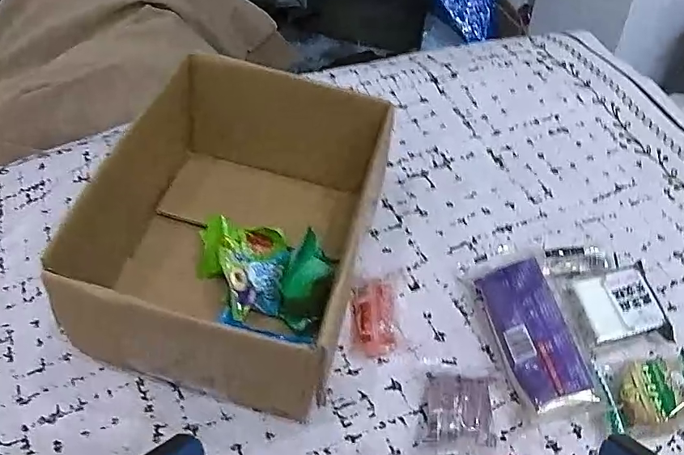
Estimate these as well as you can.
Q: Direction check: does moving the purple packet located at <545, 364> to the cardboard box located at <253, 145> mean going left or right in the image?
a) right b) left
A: b) left
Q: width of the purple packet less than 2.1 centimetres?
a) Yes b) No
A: b) No
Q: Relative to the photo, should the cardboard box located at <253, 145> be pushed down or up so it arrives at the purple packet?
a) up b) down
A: b) down
